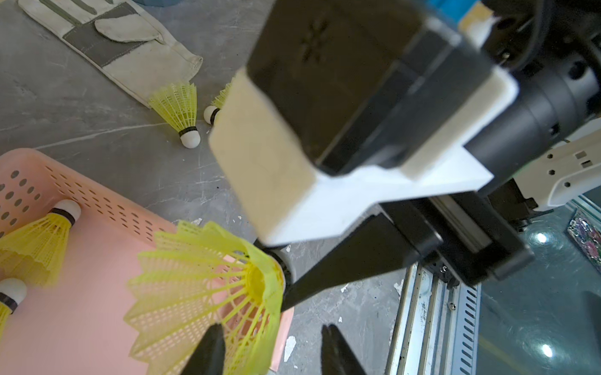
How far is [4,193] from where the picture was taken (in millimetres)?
226

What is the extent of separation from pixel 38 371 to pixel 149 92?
324 mm

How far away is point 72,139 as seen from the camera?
1.060 ft

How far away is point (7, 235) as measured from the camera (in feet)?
0.761

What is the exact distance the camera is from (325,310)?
0.384 metres

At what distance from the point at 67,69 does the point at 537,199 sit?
628 mm

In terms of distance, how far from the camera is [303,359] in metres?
0.348

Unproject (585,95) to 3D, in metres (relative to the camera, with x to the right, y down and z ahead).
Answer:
(0.099, -0.031, 0.111)

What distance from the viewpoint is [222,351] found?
0.091 meters

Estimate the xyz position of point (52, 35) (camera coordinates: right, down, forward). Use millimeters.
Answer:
(-356, -205, 363)

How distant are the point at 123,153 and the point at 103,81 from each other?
0.371 feet

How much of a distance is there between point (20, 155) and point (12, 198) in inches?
1.77

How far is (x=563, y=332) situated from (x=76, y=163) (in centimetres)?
80.1

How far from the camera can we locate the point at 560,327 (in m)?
0.555

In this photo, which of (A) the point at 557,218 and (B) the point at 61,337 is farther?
(A) the point at 557,218

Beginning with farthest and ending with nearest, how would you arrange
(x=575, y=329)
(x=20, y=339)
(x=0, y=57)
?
(x=575, y=329)
(x=0, y=57)
(x=20, y=339)

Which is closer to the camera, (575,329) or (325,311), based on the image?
(325,311)

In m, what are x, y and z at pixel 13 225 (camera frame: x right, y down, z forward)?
(-0.287, 0.036, 0.253)

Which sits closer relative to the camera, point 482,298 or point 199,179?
point 199,179

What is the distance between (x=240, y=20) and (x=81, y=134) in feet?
1.153

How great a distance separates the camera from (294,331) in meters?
0.356

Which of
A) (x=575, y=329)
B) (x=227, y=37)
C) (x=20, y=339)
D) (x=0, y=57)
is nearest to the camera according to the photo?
(x=20, y=339)

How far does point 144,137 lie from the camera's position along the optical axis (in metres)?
0.363
